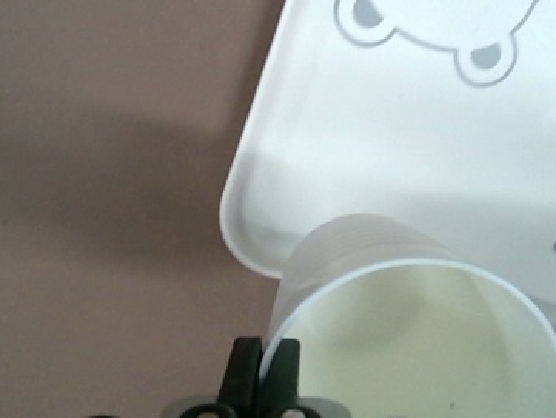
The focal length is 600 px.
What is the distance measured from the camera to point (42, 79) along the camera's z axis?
0.865ft

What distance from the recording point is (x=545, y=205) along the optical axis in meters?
0.306

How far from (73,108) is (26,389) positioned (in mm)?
147

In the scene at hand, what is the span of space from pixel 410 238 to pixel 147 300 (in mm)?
155

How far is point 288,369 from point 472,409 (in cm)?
7.1

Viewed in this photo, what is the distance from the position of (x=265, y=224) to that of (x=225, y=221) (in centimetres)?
2.1

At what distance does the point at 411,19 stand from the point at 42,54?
0.166 meters

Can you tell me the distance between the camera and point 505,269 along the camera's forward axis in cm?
31.6

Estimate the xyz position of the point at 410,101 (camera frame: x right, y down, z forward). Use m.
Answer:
(0.063, -0.051, 0.280)

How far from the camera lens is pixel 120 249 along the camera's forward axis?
0.962ft

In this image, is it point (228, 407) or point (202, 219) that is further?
point (202, 219)

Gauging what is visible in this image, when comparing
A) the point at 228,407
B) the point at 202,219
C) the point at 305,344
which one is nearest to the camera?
the point at 228,407

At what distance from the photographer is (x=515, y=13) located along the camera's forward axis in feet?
0.889

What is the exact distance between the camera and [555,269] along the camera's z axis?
319mm

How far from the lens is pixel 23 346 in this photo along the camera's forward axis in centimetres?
30.5

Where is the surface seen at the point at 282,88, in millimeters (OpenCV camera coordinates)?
(2, -55, 271)

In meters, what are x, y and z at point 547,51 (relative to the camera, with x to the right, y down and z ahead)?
(0.131, -0.076, 0.279)

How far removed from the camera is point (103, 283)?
0.298 meters

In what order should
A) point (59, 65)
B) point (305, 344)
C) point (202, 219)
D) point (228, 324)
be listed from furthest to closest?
point (228, 324) → point (202, 219) → point (59, 65) → point (305, 344)

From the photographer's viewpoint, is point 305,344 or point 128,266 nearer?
point 305,344

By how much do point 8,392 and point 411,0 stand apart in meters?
0.276

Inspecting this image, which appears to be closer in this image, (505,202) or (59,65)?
(59,65)

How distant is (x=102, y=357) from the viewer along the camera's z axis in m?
0.311
